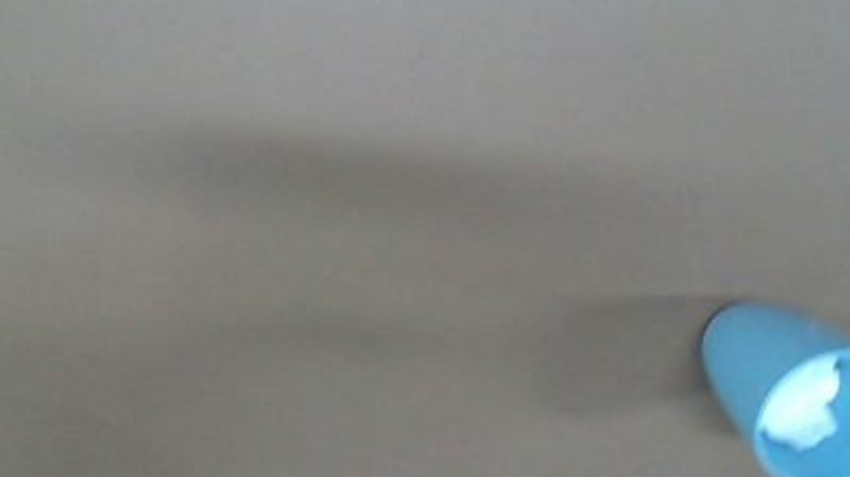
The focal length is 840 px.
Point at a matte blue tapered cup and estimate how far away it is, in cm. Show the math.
Pixel: (823, 406)
Opposite edges: (760, 461), (836, 328)
Size in pixels = √((836 − 760)² + (461 − 328)²) = 153 px
True size ≈ 8.1 cm
Depth = focal length × true size ÷ size in pixels = 840 × 8.1 ÷ 153 = 44.5 cm
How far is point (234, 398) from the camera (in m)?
0.528
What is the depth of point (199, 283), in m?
0.503
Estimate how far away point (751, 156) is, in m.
0.479
